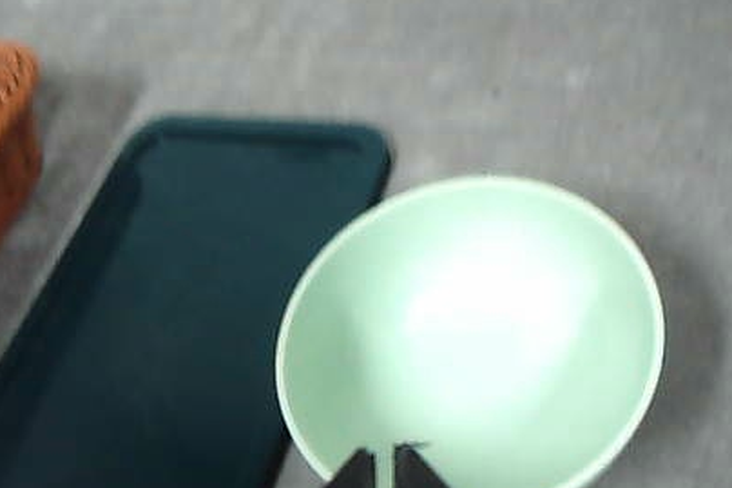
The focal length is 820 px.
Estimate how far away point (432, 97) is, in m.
0.428
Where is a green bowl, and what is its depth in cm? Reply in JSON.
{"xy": [477, 323], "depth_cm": 35.3}
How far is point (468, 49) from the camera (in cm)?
43.9
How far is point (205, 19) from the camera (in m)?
0.521
